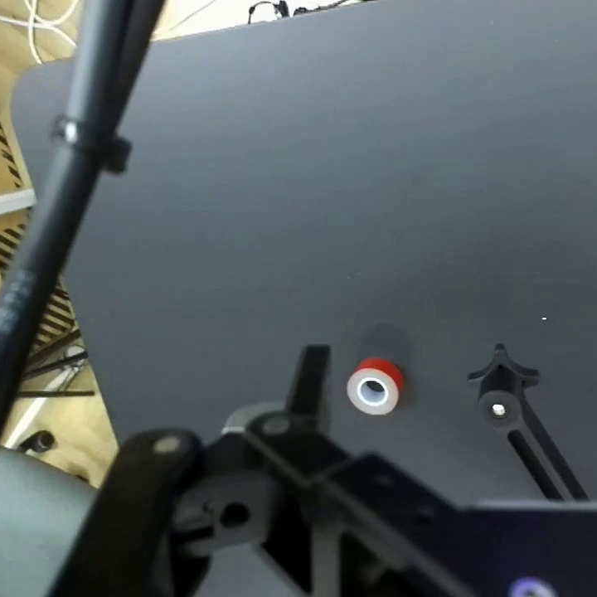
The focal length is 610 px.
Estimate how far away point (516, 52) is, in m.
0.485
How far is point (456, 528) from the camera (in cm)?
8.2
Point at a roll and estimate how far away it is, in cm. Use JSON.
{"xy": [375, 382], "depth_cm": 61.6}
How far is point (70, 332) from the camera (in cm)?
158.6
